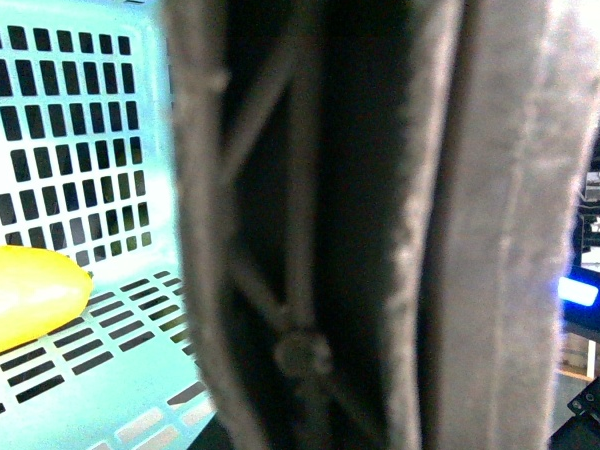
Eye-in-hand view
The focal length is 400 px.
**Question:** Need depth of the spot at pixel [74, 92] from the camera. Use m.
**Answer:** 0.270 metres.

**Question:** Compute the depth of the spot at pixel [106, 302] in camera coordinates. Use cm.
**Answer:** About 30.4 centimetres from the camera.

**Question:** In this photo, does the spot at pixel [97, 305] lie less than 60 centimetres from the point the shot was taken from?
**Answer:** Yes

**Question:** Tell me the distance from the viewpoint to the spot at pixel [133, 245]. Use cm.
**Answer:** I'd say 33.5 centimetres.

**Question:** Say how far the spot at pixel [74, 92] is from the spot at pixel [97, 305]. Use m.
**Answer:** Around 0.155 metres, point to point.

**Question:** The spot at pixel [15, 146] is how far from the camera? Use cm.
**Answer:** I'd say 25.2 centimetres.

